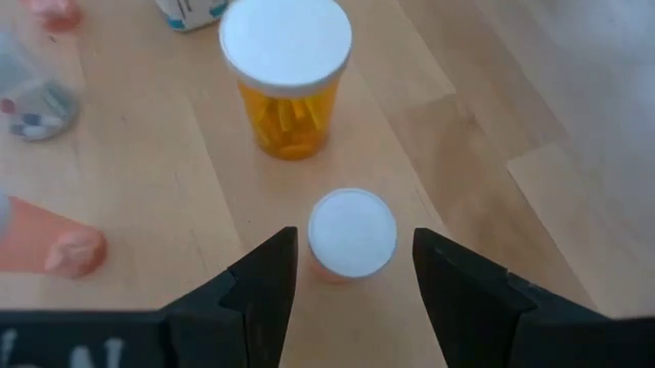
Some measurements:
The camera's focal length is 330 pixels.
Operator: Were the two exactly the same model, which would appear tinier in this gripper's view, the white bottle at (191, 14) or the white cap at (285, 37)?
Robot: the white bottle
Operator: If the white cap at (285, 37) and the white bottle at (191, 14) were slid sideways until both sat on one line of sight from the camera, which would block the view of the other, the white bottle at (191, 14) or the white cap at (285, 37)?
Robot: the white cap
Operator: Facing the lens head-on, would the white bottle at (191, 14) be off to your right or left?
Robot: right
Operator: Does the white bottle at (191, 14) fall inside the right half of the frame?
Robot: no
